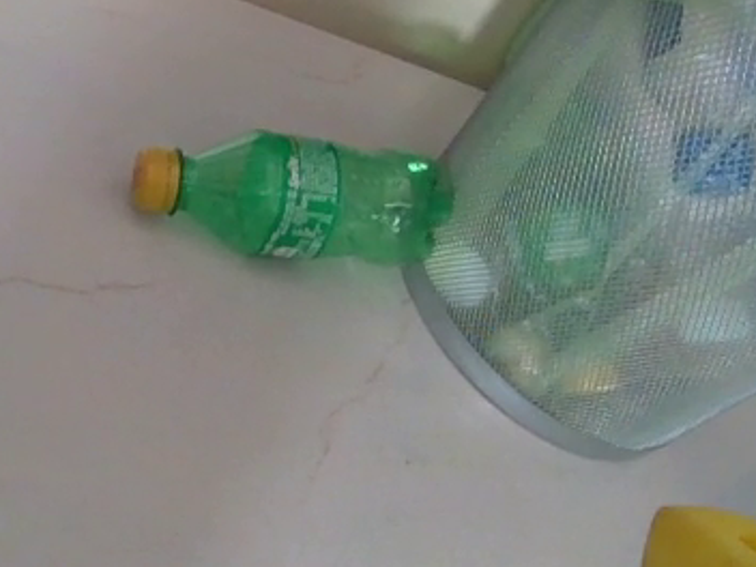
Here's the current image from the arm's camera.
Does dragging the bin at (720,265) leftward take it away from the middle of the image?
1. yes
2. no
2. no
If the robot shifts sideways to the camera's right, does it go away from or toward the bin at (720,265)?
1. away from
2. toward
2. toward
